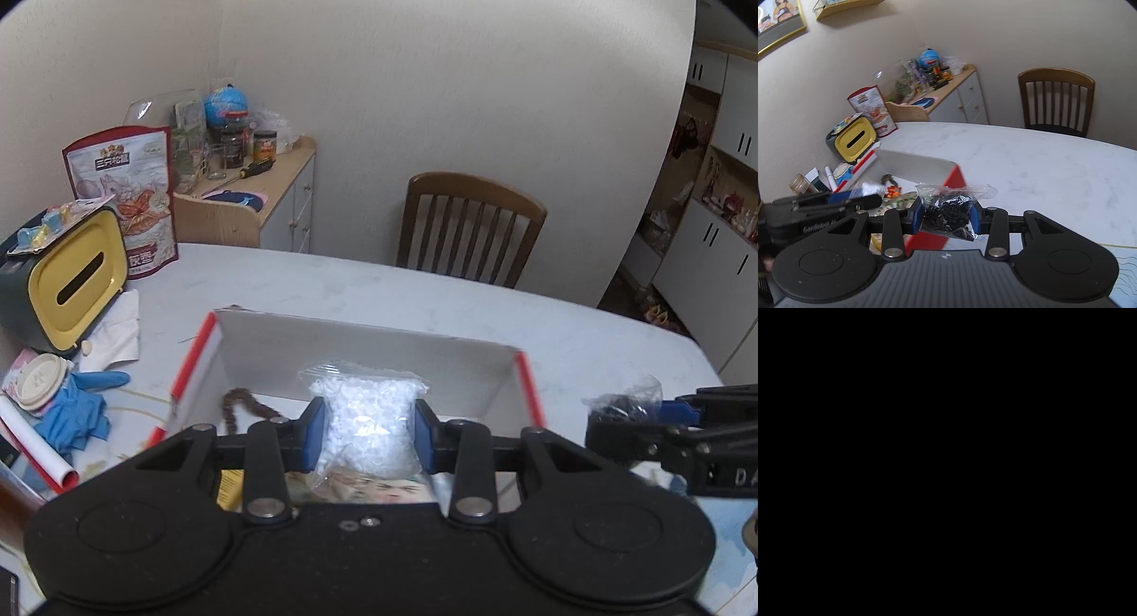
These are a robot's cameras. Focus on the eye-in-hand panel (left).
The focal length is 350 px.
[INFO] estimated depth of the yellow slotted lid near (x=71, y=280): 30 centimetres
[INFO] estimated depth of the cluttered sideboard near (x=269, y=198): 66 centimetres
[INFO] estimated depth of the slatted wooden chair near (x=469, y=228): 110 centimetres
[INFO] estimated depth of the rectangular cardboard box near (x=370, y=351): 31 centimetres
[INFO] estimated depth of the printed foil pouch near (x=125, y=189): 37 centimetres
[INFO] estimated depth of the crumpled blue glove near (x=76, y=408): 25 centimetres
